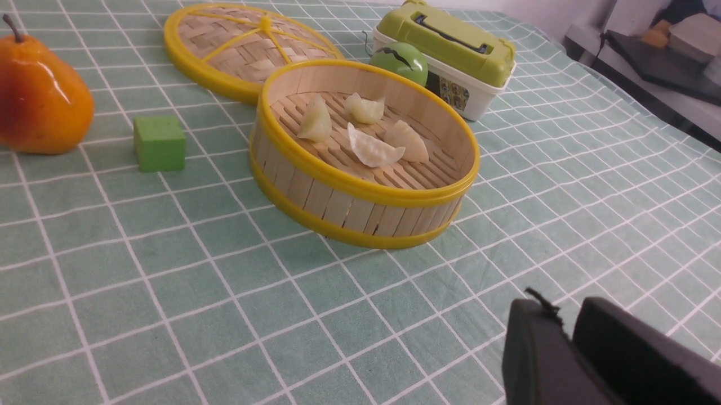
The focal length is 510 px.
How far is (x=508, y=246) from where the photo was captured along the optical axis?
542 millimetres

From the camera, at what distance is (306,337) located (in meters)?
0.377

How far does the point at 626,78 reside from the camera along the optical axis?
1392 millimetres

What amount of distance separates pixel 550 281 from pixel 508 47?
0.376 meters

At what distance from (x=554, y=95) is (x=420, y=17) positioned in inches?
14.41

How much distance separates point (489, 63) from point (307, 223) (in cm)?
35.7

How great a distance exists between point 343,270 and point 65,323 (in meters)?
0.208

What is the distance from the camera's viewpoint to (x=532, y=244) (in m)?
0.559

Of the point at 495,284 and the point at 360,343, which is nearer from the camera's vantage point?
the point at 360,343

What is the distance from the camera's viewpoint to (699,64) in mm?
1498

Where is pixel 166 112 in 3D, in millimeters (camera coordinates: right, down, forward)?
(-205, -100, 529)

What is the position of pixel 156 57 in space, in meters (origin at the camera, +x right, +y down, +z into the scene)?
(-0.246, -0.179, 0.604)

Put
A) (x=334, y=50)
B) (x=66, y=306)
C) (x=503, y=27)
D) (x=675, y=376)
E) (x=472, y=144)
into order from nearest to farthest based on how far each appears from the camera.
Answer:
(x=675, y=376) → (x=66, y=306) → (x=472, y=144) → (x=334, y=50) → (x=503, y=27)

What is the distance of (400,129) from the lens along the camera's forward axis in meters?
0.557

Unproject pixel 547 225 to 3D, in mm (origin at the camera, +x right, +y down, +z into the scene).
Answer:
(215, 20, 597)

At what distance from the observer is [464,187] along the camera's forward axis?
48.2 centimetres

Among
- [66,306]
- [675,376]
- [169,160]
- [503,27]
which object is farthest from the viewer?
[503,27]

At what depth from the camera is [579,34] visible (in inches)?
58.98

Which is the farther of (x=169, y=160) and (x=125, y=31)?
(x=125, y=31)

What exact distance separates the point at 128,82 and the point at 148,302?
0.296 metres

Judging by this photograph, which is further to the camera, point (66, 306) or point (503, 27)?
point (503, 27)

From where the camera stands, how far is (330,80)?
579 millimetres

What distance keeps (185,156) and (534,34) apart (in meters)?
1.010
